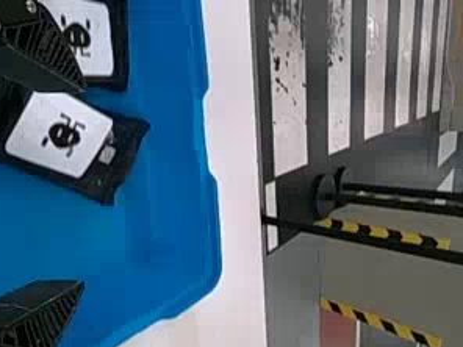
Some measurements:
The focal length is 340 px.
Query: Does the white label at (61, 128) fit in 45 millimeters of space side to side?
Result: no
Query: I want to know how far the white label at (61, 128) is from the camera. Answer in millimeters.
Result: around 250 millimeters
